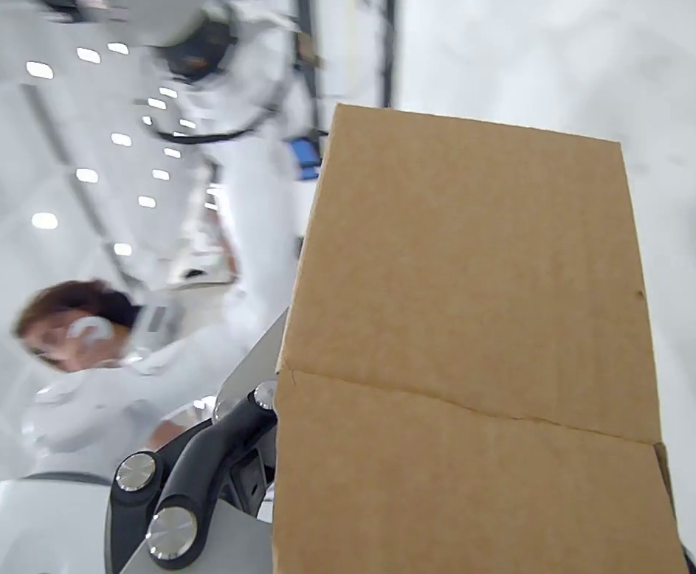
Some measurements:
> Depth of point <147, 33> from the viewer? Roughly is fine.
~8 inches
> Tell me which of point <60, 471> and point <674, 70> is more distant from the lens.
point <60, 471>
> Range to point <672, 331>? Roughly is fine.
~7 inches
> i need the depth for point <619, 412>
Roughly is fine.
~3 inches
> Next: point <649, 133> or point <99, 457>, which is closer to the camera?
point <649, 133>
